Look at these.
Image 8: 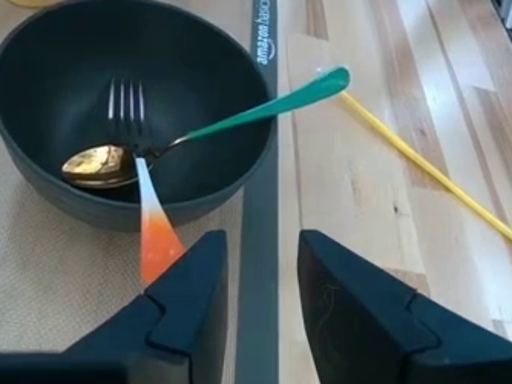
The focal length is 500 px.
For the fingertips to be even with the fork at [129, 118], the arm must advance 21.6 cm.
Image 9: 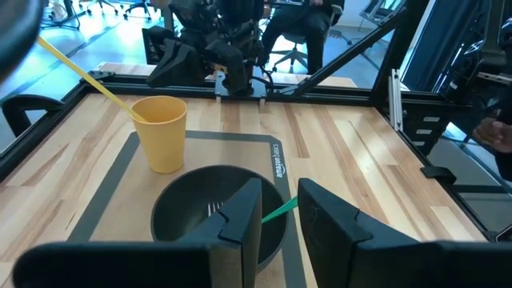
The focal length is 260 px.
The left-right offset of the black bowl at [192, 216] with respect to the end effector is 9.8 cm to the left.
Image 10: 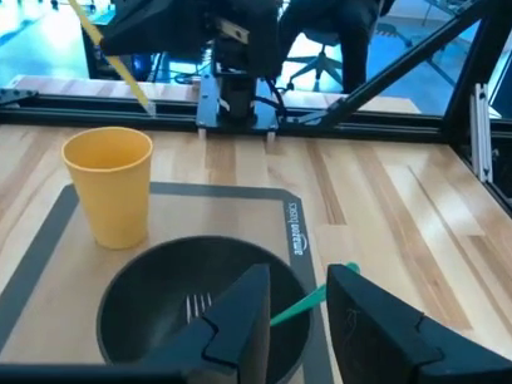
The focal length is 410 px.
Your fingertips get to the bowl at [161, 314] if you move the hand 9.8 cm to the left, 14.1 cm down and 19.8 cm forward.
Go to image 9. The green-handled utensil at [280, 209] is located 20.0 cm from the end effector's fingertips.
